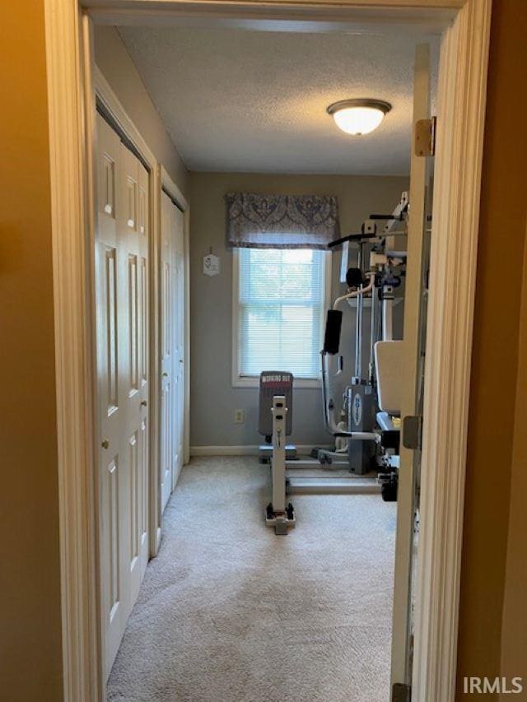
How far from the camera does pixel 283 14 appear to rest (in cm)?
118

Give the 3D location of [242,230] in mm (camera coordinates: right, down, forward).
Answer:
(-178, -1018, 4410)

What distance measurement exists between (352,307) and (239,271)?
104 centimetres

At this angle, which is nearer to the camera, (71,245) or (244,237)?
(71,245)

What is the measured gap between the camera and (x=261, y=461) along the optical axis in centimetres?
446

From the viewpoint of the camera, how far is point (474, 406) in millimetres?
1287

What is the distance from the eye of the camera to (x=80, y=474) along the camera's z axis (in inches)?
48.9

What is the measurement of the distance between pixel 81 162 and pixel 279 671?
189cm

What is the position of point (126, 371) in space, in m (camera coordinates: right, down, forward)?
(-0.57, 0.08, 2.15)

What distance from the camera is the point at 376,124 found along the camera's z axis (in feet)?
9.23

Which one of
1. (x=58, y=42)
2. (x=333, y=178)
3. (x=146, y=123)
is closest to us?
(x=58, y=42)

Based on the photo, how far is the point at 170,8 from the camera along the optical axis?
1.17 meters

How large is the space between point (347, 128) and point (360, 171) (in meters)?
1.55

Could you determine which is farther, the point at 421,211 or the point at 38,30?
the point at 421,211

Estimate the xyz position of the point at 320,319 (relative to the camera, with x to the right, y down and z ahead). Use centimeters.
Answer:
(51, -28, 462)

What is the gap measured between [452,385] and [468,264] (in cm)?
29

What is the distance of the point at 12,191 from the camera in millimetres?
1182

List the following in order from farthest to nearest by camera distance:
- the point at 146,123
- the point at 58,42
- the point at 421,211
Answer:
1. the point at 146,123
2. the point at 421,211
3. the point at 58,42

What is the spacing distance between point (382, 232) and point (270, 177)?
1.12 meters

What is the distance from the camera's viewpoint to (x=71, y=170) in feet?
3.85

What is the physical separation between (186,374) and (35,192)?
3.17m

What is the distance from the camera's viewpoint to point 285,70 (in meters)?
2.29
